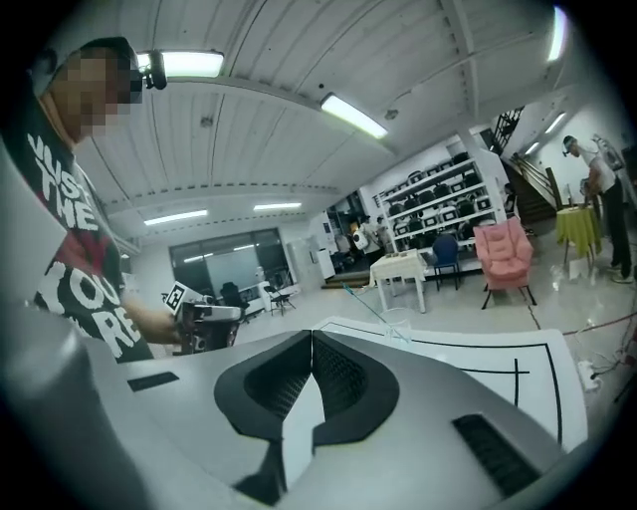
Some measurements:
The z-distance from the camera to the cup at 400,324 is 307 mm.
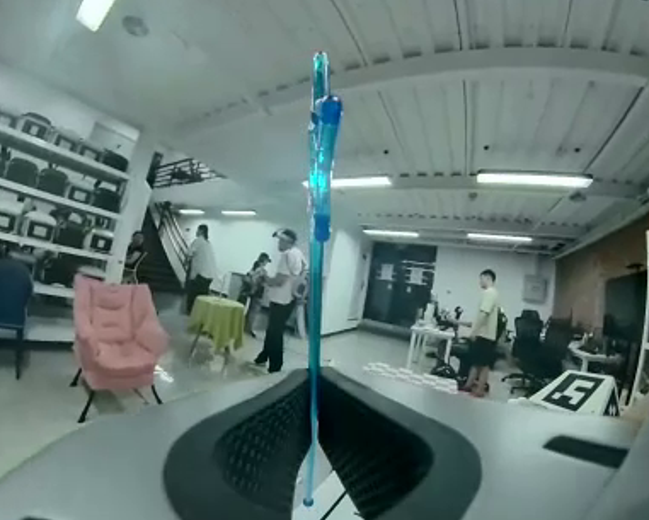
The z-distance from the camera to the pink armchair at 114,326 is 1598 mm.
